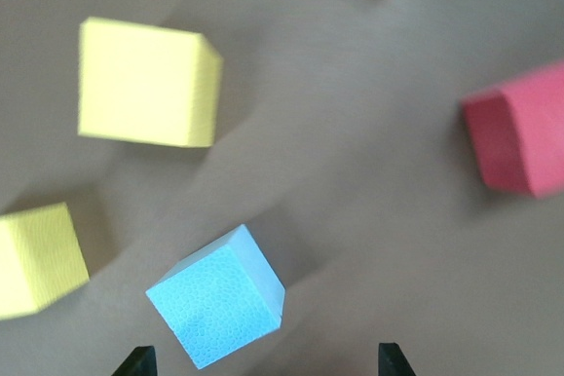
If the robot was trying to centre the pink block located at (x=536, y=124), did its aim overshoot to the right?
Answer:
No.
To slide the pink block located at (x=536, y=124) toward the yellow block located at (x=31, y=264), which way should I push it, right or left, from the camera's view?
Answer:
Left.
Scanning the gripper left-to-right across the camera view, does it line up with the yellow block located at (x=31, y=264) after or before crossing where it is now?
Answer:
Before.
